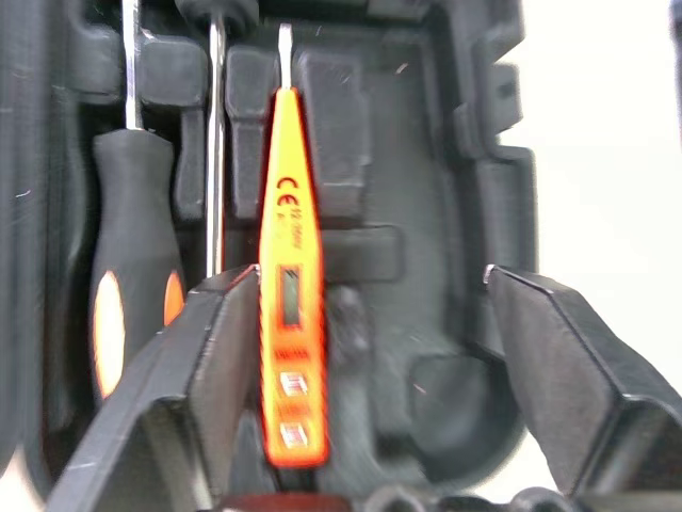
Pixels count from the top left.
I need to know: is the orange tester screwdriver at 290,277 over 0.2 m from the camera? Nope
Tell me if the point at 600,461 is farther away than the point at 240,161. Nope
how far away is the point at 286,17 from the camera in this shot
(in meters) 0.137 m
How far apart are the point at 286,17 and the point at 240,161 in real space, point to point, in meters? 0.054 m
